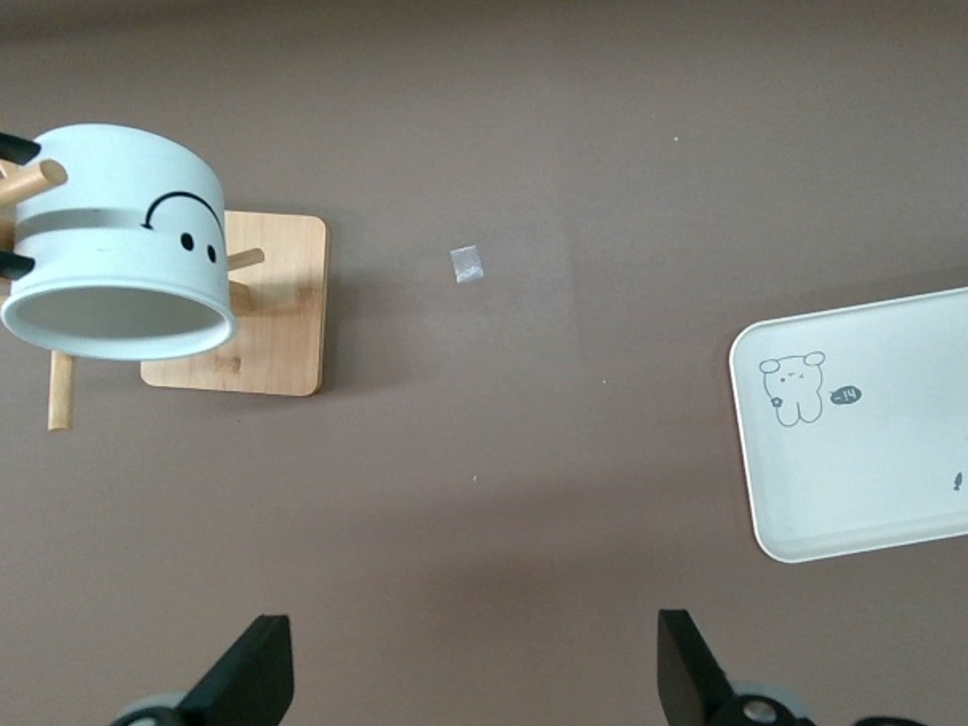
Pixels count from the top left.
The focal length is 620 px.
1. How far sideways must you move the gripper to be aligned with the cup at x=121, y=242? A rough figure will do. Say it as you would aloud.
Left by one hundred sixty millimetres
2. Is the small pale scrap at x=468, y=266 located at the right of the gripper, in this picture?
No
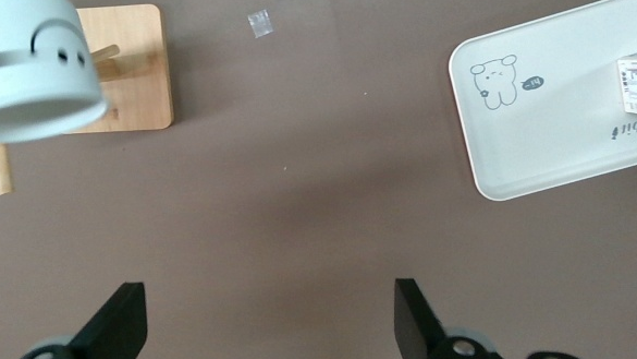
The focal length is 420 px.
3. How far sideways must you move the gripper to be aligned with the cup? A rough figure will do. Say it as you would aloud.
Left by one hundred sixty-four millimetres
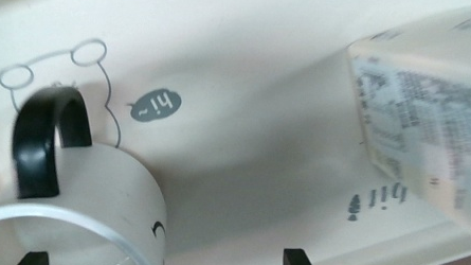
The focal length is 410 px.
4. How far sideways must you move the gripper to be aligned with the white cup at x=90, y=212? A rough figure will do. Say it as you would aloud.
Left by twenty-seven millimetres
